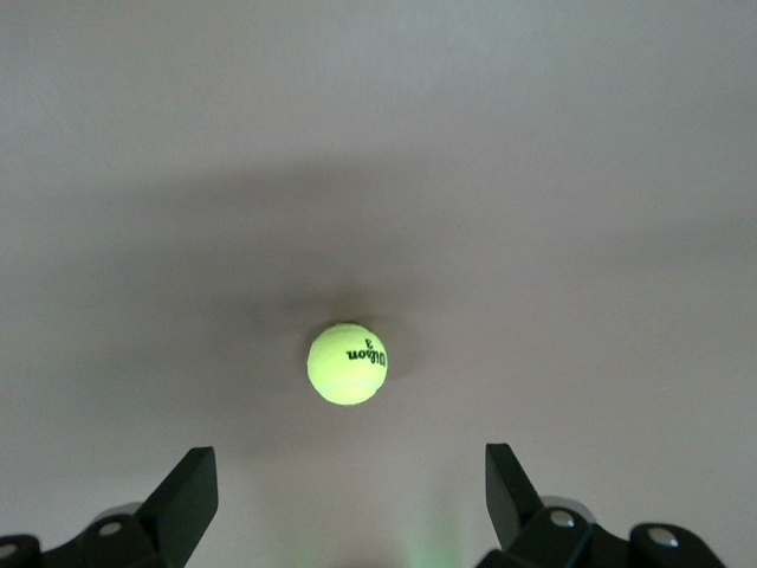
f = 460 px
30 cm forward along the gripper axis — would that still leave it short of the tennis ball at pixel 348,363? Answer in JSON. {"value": false}
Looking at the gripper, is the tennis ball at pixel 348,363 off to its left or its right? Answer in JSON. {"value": "left"}
